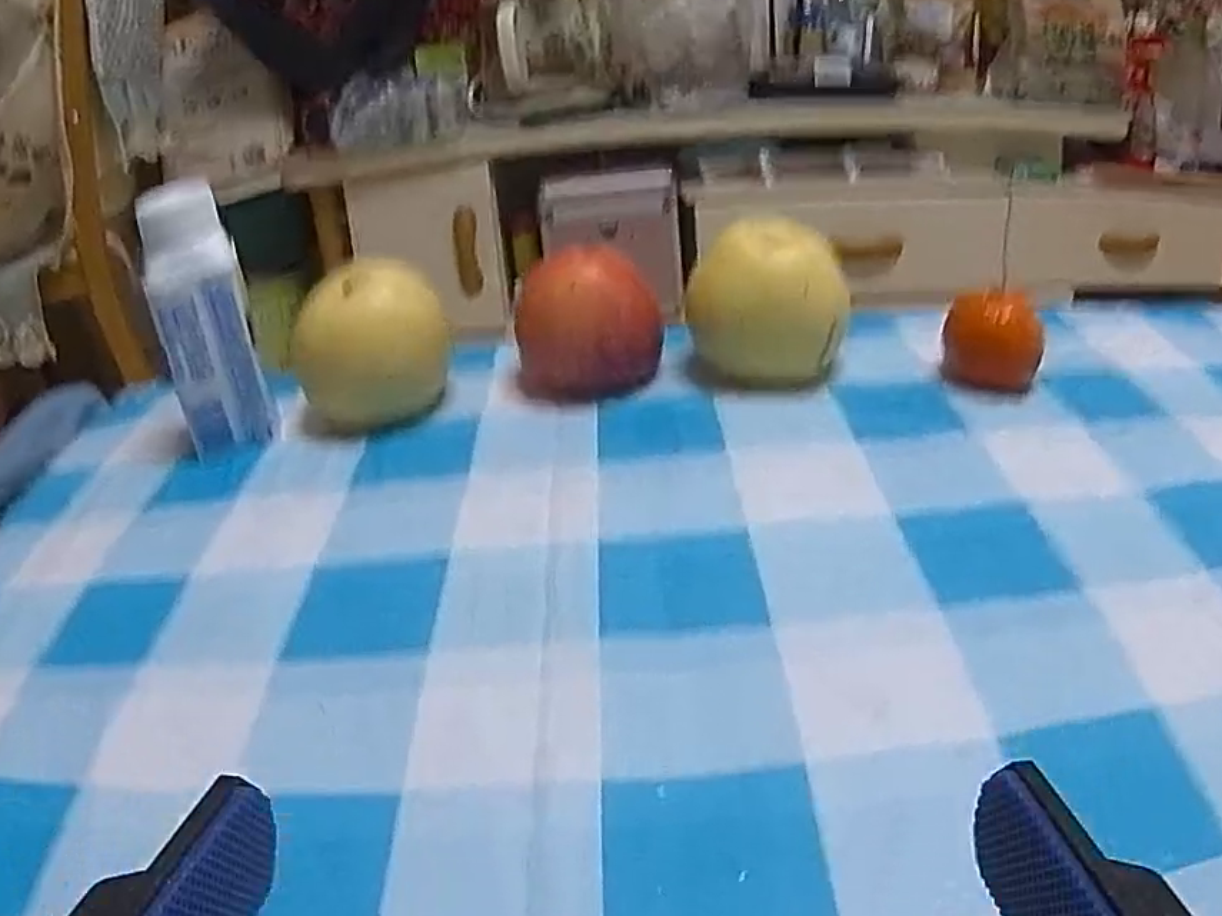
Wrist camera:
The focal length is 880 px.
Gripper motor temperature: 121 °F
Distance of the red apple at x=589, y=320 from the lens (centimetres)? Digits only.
39.3
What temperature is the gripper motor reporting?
121 °F
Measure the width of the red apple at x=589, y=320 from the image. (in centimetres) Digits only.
7.1
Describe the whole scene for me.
A gripper with two dark fingers is open above a table with a checked cloth. A small carton and several pieces of round fruit stand in a row along the far side. Behind them is a pale cabinet with drawers and a cluttered top.
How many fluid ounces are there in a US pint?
16 fluid ounces
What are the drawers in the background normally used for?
They are used for storing things out of the way.
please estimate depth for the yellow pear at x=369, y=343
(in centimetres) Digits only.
38.7
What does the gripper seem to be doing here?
It seems to be getting ready to pick up one of the items set out on the table.
